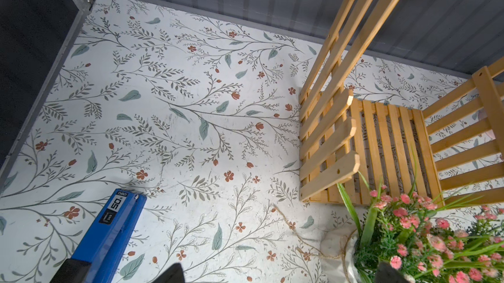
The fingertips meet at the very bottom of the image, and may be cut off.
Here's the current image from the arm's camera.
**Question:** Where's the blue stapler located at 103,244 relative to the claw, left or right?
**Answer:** left

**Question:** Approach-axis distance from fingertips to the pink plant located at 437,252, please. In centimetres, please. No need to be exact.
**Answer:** 7

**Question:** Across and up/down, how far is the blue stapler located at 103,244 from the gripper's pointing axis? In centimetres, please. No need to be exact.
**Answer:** 20 left and 9 down

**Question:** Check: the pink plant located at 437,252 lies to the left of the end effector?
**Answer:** no

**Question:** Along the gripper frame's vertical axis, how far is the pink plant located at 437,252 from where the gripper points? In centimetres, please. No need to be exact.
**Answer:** 7 down

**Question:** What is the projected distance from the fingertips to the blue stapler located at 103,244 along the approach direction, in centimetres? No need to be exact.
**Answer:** 10

